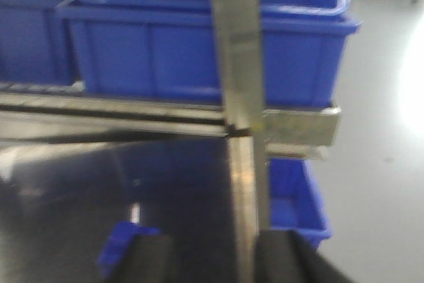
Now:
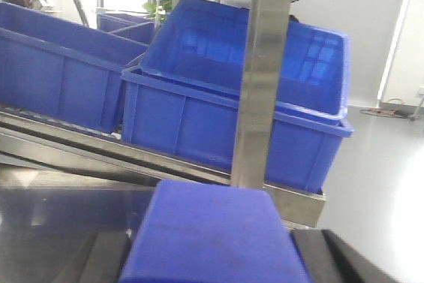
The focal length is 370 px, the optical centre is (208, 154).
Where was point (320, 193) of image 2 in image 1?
[331, 105]
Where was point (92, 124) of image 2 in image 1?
[46, 80]
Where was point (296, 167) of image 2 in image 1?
[297, 81]
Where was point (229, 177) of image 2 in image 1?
[222, 110]
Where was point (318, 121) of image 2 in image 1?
[316, 19]
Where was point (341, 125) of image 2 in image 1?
[343, 20]
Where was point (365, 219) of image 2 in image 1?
[366, 112]
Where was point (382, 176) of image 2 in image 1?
[376, 63]
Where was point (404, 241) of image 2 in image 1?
[408, 126]
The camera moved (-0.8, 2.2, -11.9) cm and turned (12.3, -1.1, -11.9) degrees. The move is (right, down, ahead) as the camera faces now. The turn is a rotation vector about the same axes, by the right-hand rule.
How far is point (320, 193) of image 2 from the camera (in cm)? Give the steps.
Same point in image 1: (331, 105)
Lens distortion: small
Without the rotation = (331, 105) rotated by (-12.3, 1.1, 11.9) degrees = (338, 212)
Disparity in y = 212 - 193 = 19 px
Pixels from centre = 212 - 154 = 58 px
Depth = (focal length × move down - pixels from centre × move ahead) / disparity = (370 × 2.2 - 58 × (-11.9)) / 19 = (814 - (-690.2)) / 19 = 1504.2 / 19 = 79.2 cm
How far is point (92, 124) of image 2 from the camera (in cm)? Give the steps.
Same point in image 1: (46, 80)
Lens distortion: small
Without the rotation = (46, 80) rotated by (-12.3, 1.1, 11.9) degrees = (69, 130)
Disparity in x = 69 - 92 = -23 px
Pixels from centre = 69 - 208 = -139 px
Depth = (focal length × move right - pixels from centre × move ahead) / disparity = (370 × (-0.8) - (-139) × (-11.9)) / (-23) = (-296 - 1654.1) / (-23) = -1950.1 / (-23) = 84.8 cm
